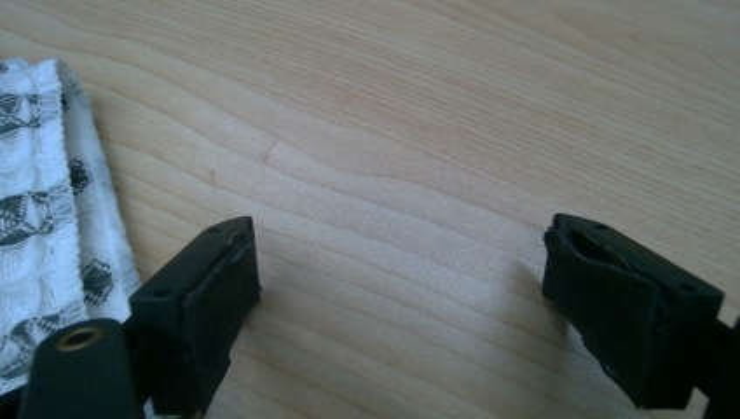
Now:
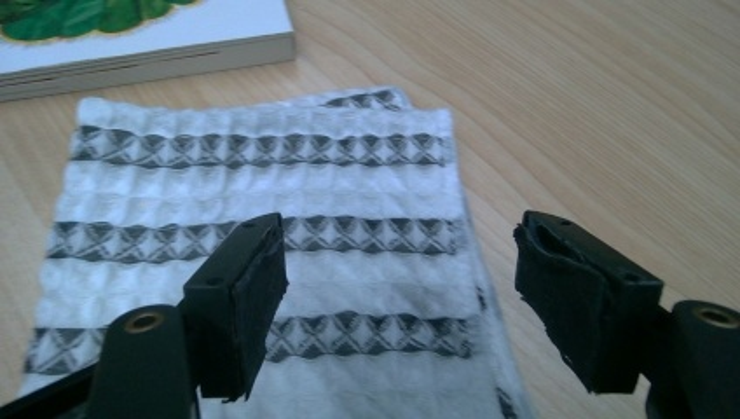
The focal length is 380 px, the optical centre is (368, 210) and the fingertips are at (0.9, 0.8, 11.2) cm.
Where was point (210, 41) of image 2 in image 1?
out of view
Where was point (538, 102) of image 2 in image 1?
[229, 27]
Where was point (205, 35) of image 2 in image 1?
out of view
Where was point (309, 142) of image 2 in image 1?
out of view
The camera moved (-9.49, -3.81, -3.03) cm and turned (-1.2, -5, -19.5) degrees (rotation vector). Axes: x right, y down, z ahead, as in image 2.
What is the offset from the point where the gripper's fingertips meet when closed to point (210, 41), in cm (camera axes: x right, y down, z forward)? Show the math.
In image 1: out of view, so can't triangulate
Depth: about 17.1 cm
Right of the camera = (x - centre x) * depth / focal length = (210 - 368) * 17.1 / 380 = -7.1 cm
Down from the camera = (y - centre y) * depth / focal length = (41 - 210) * 17.1 / 380 = -7.6 cm
From the fingertips = (right, down, depth) - fingertips = (-7.1, -7.6, 17.1) - (0.9, 0.8, 11.2) = (-8.0, -8.4, 5.9) cm
Would closing now pinch that exact spot? no
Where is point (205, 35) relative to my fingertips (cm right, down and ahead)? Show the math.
In image 1: out of view, so can't triangulate
Depth: about 17.2 cm
Right of the camera = (x - centre x) * depth / focal length = (205 - 368) * 17.2 / 380 = -7.4 cm
Down from the camera = (y - centre y) * depth / focal length = (35 - 210) * 17.2 / 380 = -7.9 cm
From the fingertips = (right, down, depth) - fingertips = (-7.4, -7.9, 17.2) - (0.9, 0.8, 11.2) = (-8.3, -8.7, 6.0) cm
Would closing now pinch that exact spot? no
